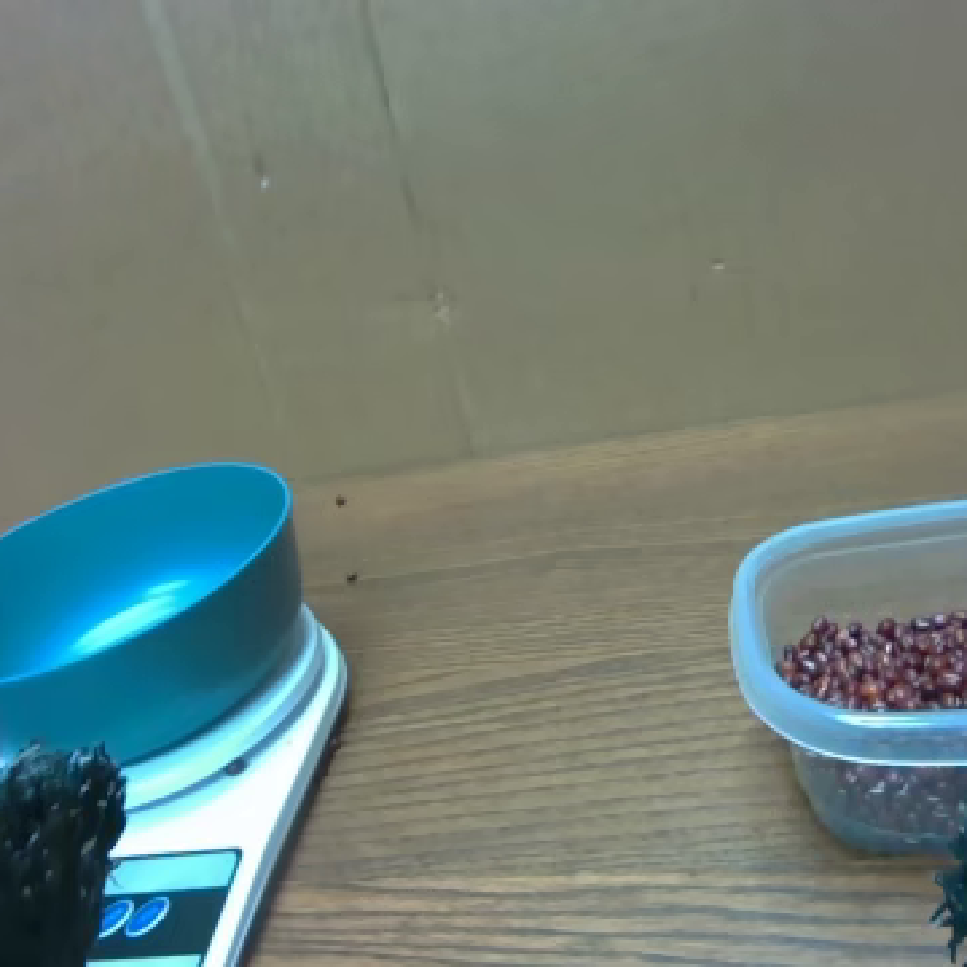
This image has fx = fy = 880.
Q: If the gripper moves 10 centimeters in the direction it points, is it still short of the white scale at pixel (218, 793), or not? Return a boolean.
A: true
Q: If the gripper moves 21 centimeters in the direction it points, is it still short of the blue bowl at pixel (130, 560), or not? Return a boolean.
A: true
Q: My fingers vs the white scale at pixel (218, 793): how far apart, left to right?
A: 13.1 centimeters to the left
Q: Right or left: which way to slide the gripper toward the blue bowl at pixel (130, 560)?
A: left
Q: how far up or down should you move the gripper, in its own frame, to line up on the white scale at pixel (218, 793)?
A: 18.3 centimeters down
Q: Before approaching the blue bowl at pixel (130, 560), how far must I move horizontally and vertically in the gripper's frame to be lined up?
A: 21.5 centimeters to the left / 14.9 centimeters down
